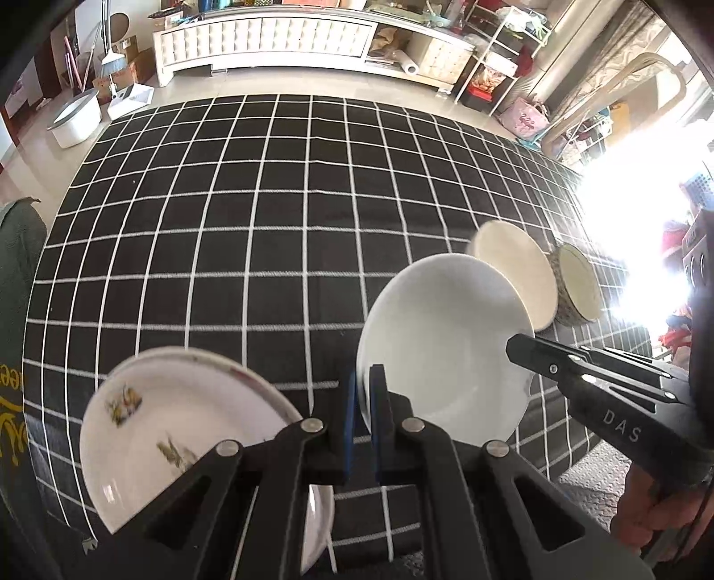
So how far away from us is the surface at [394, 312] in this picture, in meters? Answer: about 0.139 m
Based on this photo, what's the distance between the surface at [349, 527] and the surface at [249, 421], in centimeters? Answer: about 12.3 cm
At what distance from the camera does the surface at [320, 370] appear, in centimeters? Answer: about 20.5 cm
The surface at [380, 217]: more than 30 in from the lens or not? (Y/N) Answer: N
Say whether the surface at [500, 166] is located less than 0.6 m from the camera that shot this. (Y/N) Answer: Y
